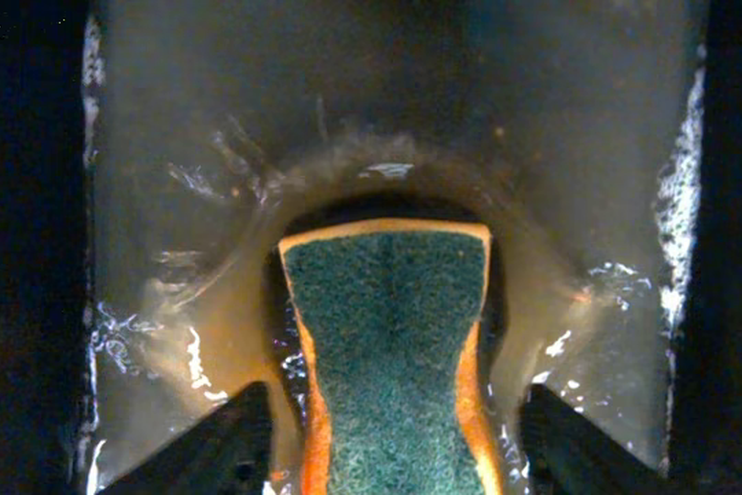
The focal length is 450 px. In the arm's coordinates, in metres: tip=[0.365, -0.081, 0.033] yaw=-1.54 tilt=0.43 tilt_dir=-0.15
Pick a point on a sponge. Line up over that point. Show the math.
Sponge: pixel (385, 274)
Going straight down, the gripper lands at: (388, 391)
Error right in the picture ≈ -0.001 m
Error up in the picture ≈ 0.028 m
Picture right, in the arm's axes = (cos(yaw), sin(yaw)) = (cos(-1.54), sin(-1.54)) = (0.031, -1.000)
Picture up, in the arm's axes = (-sin(yaw), cos(yaw)) = (1.000, 0.031)
Move = error right · picture right + error up · picture up = -0.001 · (0.031, -1.000) + 0.028 · (1.000, 0.031) = (0.028, 0.002) m
Target = tip + move = (0.365, -0.081) + (0.028, 0.002) = (0.393, -0.079) m
Length of the move = √(0.028² + 0.002²) = 0.028 m
Lined up to begin with (within 0.02 m)? 0.028 ≥ 0.02, so no
